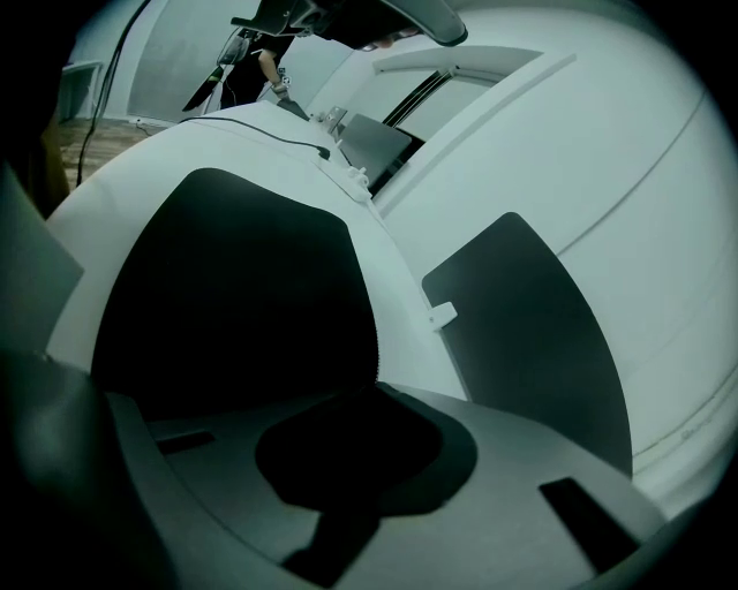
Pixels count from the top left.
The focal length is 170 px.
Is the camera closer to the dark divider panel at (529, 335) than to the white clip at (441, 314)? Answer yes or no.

yes

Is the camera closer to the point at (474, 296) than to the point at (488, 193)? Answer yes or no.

yes

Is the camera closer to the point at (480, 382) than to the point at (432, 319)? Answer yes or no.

yes

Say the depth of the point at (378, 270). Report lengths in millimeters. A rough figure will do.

Close to 325 mm.

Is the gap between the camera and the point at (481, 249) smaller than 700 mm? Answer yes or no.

yes

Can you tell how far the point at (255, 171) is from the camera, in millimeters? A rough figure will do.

Its depth is about 243 mm.

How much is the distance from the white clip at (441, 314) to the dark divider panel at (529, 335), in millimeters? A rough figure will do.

They're about 159 mm apart.

